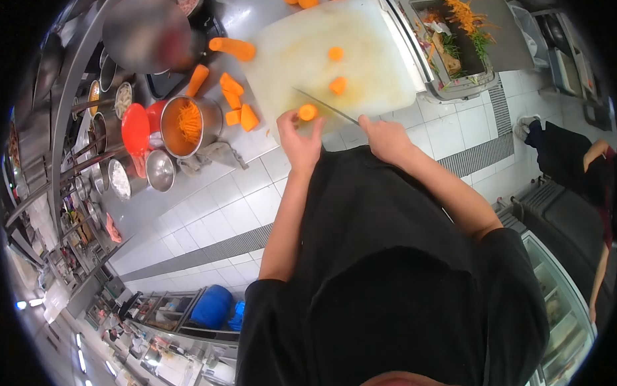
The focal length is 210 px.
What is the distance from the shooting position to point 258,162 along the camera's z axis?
1.566 m

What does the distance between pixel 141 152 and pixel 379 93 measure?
685mm

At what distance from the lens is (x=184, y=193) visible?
5.566 feet

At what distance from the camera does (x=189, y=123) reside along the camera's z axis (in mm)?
550

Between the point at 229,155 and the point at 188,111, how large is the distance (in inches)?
8.16

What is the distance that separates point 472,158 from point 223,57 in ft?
5.839

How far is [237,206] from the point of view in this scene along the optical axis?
1726 millimetres

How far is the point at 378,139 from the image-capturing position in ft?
1.317

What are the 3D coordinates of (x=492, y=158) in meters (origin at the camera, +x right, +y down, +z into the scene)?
(1.629, -0.325, 1.244)

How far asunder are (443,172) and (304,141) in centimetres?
29.6

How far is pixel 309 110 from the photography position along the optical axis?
440mm

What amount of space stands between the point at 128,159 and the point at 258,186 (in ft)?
3.461

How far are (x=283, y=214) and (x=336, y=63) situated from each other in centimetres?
38.6

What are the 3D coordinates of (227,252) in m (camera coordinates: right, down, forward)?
(-0.877, 0.632, 2.035)

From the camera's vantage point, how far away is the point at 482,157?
124.9cm

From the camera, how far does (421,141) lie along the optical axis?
1295 millimetres

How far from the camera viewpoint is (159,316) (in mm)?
2013

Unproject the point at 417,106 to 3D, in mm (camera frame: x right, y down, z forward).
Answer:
(762, -618, 1206)
